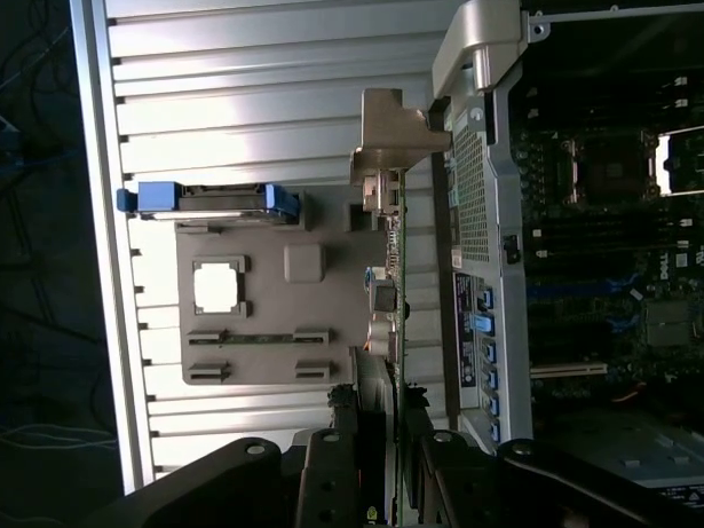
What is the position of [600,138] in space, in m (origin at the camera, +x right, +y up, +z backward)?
(0.247, 0.125, -0.447)

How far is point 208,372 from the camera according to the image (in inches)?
17.78

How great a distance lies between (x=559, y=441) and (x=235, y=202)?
340 millimetres

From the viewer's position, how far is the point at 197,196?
322 mm

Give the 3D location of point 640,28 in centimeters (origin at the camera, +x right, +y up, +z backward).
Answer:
(21.7, 17.7, -33.8)

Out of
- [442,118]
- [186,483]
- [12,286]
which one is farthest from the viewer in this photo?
[12,286]

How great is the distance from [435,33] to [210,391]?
1.456ft

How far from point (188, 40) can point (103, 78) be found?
98 mm

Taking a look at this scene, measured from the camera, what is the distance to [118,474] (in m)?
1.348

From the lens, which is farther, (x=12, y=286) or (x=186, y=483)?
(x=12, y=286)

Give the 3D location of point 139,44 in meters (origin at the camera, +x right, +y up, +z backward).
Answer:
(-0.223, 0.230, -0.472)

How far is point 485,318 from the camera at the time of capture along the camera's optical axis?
0.337 meters

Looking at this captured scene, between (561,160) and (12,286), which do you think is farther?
(12,286)

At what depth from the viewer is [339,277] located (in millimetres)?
472

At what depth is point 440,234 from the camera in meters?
0.457

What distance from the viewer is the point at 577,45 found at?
0.359 m

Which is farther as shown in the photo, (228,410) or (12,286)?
(12,286)

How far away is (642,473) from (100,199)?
21.86 inches

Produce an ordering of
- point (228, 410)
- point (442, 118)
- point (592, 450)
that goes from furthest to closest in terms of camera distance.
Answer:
point (228, 410) > point (442, 118) > point (592, 450)

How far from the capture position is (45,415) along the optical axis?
134.5cm

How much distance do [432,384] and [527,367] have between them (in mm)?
182

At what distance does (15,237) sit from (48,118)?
35.7 cm

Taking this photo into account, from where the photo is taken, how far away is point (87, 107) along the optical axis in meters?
0.473
